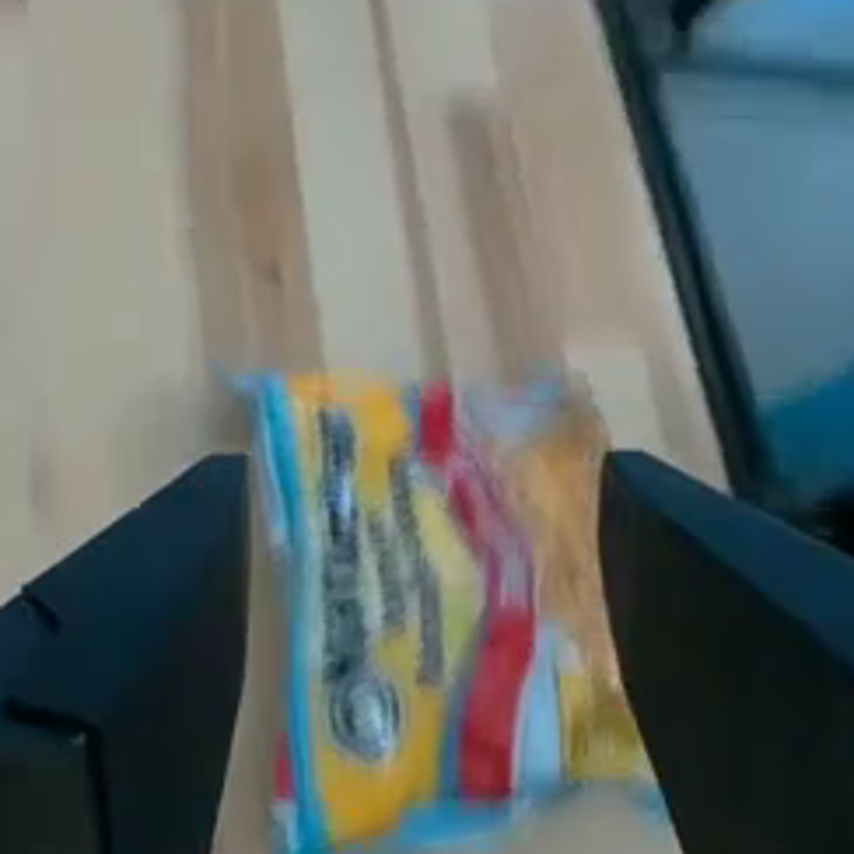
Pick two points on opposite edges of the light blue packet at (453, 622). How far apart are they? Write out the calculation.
Actual span ≈ 12.0 cm
Opposite edges: (440, 382), (465, 836)
Span in the image = √((465 - 440)² + (836 - 382)²) = 455 px
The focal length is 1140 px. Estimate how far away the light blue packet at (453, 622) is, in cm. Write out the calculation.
Depth = focal length × actual span / span in the image = 1140 × 12.0 / 455 = 30.1 cm
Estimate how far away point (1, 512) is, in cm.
30.2
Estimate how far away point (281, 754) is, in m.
0.28
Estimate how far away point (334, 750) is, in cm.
27.9
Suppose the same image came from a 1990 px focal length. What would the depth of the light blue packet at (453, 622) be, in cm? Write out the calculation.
Depth = focal length × actual span / span in the image = 1990 × 12.0 / 455 = 52.5 cm
